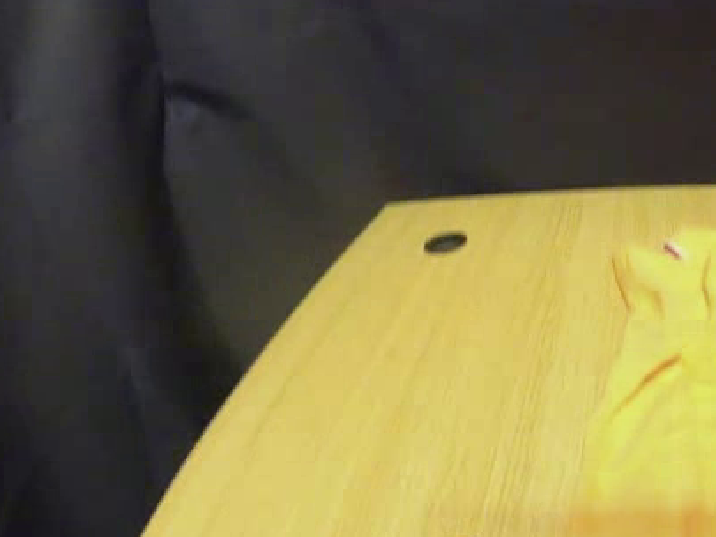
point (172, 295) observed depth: 88.1 cm
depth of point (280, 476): 43.6 cm
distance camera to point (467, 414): 42.6 cm
